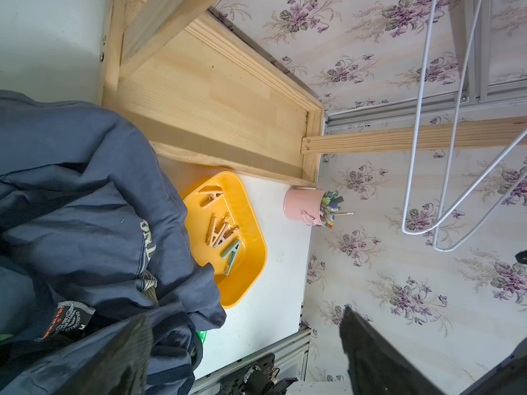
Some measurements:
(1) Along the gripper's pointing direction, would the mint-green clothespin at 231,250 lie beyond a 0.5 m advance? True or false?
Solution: False.
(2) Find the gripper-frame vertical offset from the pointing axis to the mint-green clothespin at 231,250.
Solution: Down by 0.244 m.
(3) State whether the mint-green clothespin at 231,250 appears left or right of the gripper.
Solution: left
